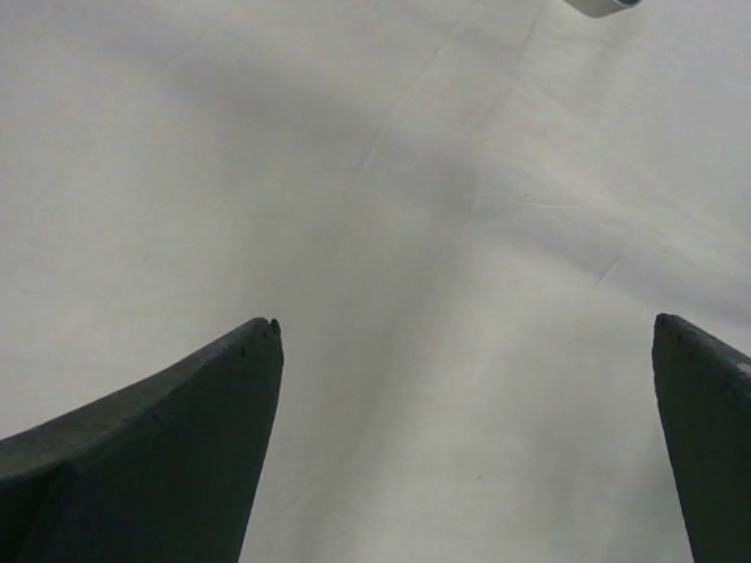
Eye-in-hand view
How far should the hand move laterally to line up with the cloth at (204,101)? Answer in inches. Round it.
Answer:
Left: 4 in.
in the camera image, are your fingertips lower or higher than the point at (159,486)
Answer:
Higher.
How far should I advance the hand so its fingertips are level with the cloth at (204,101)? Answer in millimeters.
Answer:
152 mm.
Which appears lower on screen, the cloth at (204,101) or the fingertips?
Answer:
The fingertips.
